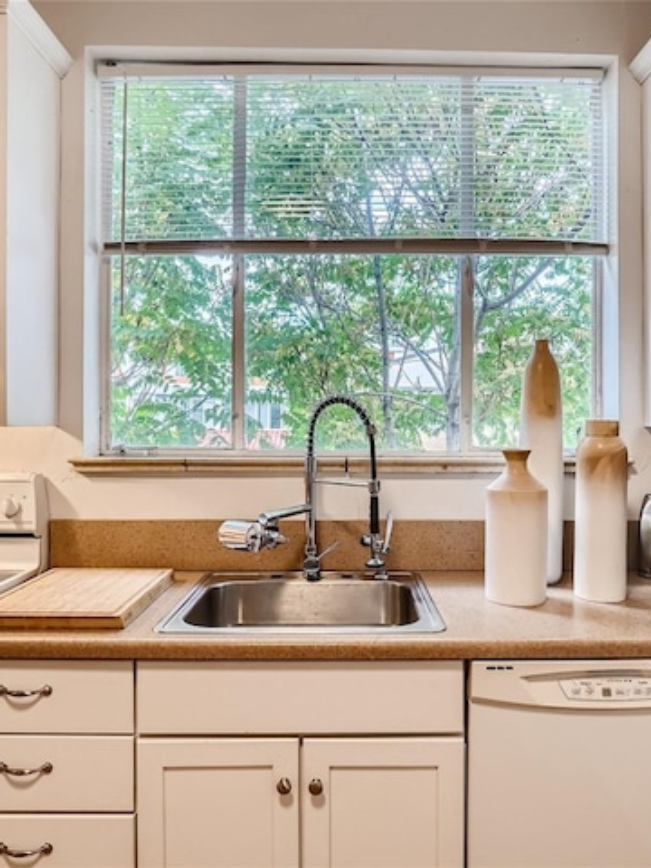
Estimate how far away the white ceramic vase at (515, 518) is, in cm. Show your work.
Edge pixels: (516, 448), (515, 607)
True span ≈ 39.4 cm
Apparent span = sqrt((516 - 515)^2 + (607 - 448)^2) = 159 px
Focal length ≈ 590 px
Distance = focal length * true span / apparent span = 590 * 39.4 / 159 = 146.2 cm
